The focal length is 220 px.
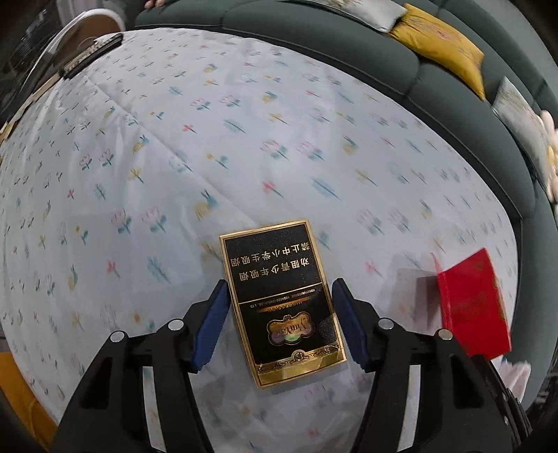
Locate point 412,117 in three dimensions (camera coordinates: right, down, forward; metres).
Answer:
(0.179, -0.146, 0.221)

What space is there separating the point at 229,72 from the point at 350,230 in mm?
224

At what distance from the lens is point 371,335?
7.0 cm

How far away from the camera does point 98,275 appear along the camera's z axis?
118 millimetres

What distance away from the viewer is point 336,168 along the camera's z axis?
17.3 centimetres

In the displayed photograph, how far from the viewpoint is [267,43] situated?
0.241m

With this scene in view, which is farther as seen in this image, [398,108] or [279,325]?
[398,108]

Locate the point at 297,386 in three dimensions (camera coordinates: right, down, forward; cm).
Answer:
(1.2, 10.7, 11.4)

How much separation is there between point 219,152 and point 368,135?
0.148 metres

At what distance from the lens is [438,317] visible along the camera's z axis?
0.454 ft

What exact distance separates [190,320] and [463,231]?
261 mm

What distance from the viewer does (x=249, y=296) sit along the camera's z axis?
0.112 meters

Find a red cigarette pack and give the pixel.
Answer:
[473, 307]

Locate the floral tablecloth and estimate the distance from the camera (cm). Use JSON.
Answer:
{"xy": [209, 146], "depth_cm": 16.5}

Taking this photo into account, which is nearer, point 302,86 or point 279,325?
point 279,325

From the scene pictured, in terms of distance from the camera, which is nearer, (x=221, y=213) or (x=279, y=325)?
(x=279, y=325)

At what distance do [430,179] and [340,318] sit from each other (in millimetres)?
187

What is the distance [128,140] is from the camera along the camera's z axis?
15.8 cm

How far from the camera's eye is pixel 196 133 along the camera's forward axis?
16.8 cm
